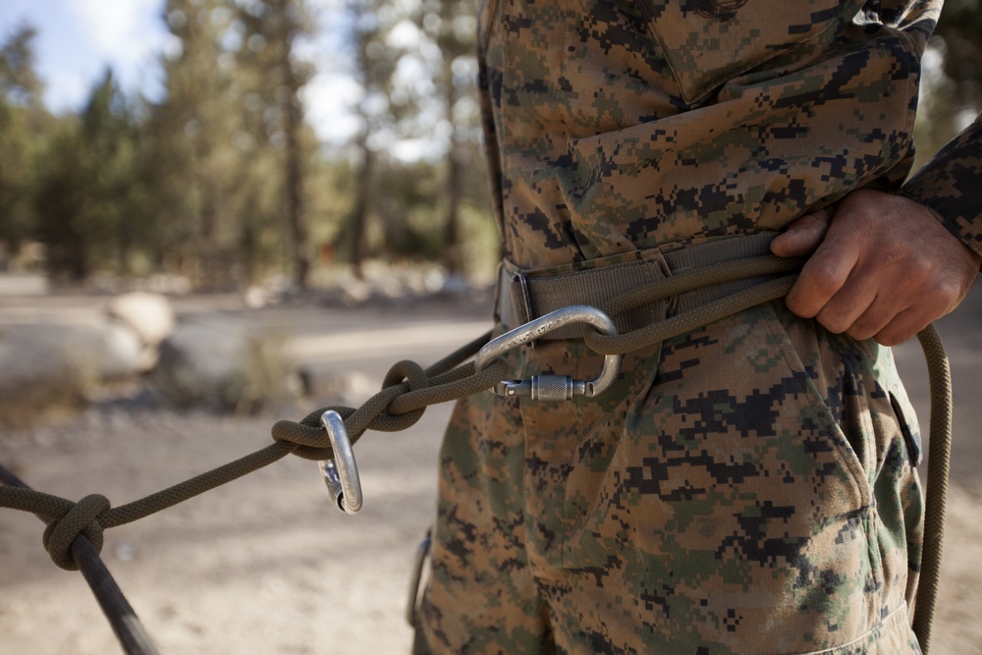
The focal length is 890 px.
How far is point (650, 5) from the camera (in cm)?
62.9
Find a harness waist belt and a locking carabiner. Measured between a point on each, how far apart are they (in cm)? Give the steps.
Harness waist belt: pixel (621, 279), depth ≈ 65.6 cm
Locking carabiner: pixel (553, 381), depth ≈ 64.3 cm
Difference across the image ≈ 9.0 cm
Depth difference = 65.6 − 64.3 = 1.3 cm
Total distance = √(difference across the image² + depth difference²) = √(9.0² + 1.3²) = 9.1 cm
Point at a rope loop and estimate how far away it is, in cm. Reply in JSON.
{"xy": [308, 434], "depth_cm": 64.1}
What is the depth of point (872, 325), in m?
0.602
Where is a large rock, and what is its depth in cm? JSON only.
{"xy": [222, 368], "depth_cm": 313.7}
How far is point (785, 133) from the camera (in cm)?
61.3
